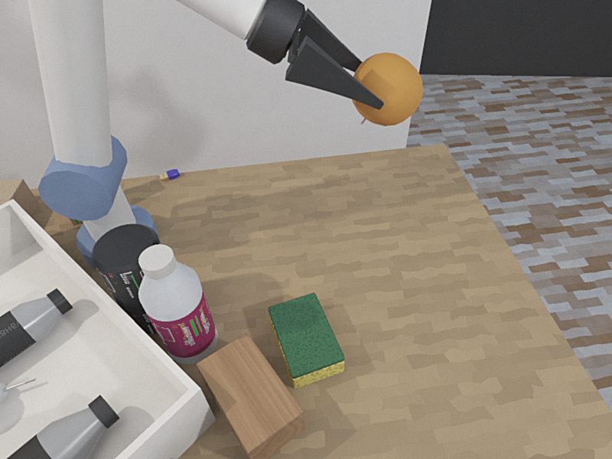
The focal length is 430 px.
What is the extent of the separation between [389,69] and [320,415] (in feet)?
1.141

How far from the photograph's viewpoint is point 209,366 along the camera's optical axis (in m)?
0.419

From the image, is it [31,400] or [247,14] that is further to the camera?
[31,400]

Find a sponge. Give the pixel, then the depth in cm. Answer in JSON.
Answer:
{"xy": [306, 340], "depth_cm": 45.4}

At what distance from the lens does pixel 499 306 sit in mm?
513

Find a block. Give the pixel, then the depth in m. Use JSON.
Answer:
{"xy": [252, 398], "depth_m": 0.397}

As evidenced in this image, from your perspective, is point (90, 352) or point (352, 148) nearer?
point (90, 352)

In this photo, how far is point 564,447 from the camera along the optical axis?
0.406m

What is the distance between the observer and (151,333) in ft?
1.638

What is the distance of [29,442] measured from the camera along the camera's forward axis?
0.375m

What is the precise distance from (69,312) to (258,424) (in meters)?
0.288

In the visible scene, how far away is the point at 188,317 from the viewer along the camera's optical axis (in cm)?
41.6

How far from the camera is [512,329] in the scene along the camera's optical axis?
1.613ft

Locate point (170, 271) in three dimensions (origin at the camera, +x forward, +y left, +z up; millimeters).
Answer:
(384, 121, -38)

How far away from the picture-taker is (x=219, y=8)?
380 mm

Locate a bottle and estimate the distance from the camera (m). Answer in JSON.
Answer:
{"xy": [176, 306], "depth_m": 0.398}

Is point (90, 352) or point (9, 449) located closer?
point (9, 449)

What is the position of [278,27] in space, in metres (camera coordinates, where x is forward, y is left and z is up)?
(0.386, 0.024, 0.181)

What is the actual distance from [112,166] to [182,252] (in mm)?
148

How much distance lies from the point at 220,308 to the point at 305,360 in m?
0.137
